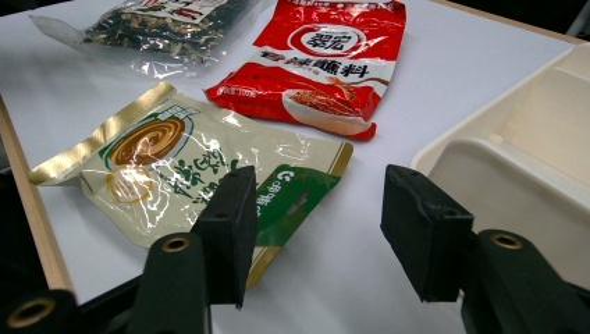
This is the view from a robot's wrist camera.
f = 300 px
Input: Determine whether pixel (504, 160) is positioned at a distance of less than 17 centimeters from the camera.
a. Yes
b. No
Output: a
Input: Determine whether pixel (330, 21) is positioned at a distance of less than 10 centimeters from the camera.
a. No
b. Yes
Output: a
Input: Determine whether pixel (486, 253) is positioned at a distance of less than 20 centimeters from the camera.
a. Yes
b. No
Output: a
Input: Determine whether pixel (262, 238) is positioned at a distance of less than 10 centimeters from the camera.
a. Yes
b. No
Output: b
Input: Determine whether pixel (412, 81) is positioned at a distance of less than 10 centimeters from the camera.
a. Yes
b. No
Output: b
